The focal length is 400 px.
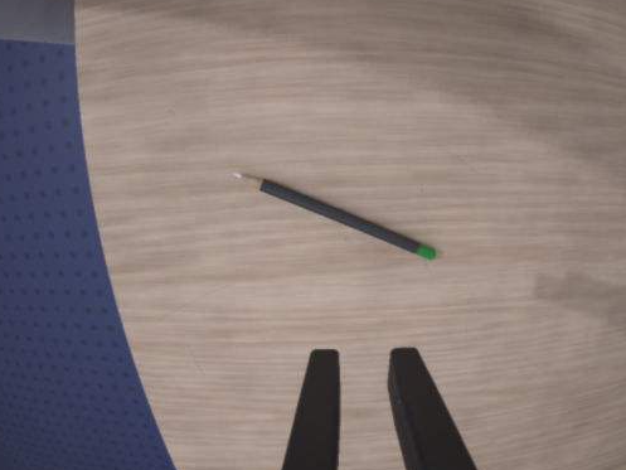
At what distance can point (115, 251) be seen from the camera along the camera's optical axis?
245 millimetres

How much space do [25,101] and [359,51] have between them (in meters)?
1.02

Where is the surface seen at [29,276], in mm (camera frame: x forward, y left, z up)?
(1001, 850, -119)

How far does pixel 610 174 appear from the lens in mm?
226

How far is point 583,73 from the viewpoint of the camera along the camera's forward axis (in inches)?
8.00

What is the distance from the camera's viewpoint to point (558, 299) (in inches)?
10.25

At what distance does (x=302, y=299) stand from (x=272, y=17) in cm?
17.1

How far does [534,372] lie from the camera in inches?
11.22

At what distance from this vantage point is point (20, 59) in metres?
0.79

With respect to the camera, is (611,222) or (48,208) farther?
(48,208)

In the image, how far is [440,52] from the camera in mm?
203

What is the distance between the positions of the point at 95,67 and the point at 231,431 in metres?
0.29

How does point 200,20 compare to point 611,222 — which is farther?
point 611,222

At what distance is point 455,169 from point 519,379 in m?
0.19

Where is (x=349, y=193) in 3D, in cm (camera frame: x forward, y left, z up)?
(23.3, -2.1, 2.4)

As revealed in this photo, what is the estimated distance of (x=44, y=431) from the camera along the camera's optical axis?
4.099ft
